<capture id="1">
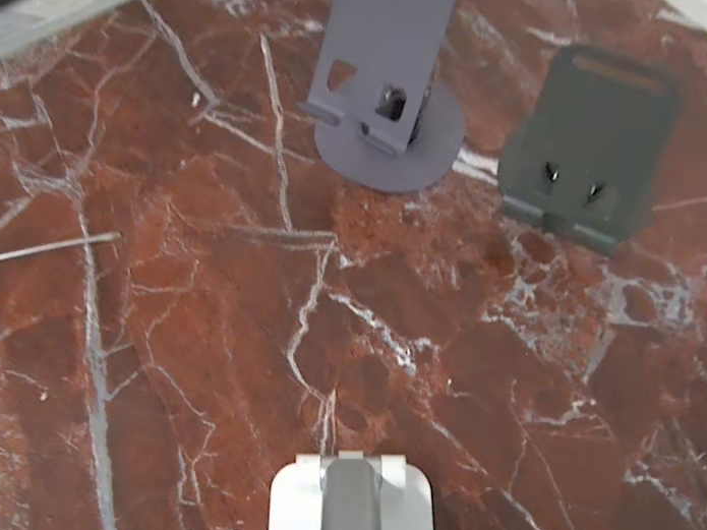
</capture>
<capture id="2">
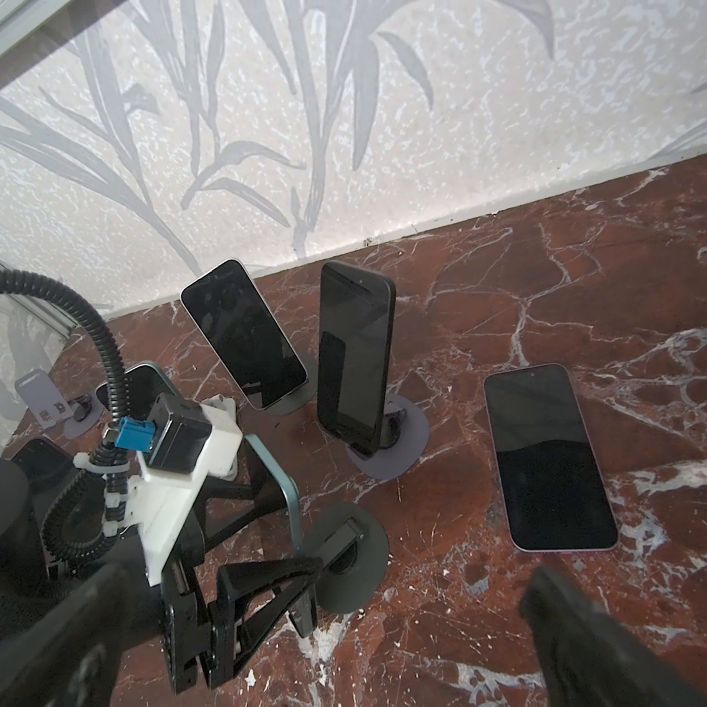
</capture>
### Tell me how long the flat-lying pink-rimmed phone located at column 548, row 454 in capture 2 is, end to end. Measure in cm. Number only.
14.4

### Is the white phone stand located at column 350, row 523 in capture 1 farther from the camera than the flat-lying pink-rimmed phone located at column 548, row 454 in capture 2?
No.

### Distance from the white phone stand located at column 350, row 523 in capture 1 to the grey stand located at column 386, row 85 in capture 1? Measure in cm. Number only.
19.2

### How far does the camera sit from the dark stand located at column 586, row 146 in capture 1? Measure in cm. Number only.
32.1

